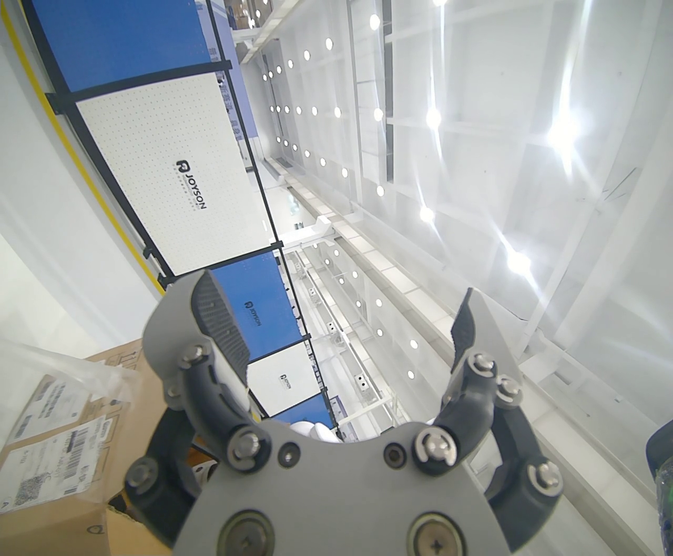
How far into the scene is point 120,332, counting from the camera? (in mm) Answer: 1515 millimeters
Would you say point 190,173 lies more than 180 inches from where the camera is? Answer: No
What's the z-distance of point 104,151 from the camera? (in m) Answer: 1.670 meters
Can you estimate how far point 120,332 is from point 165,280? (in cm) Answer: 91.7 centimeters
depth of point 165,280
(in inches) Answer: 91.7 inches
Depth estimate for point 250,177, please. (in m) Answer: 2.198 meters
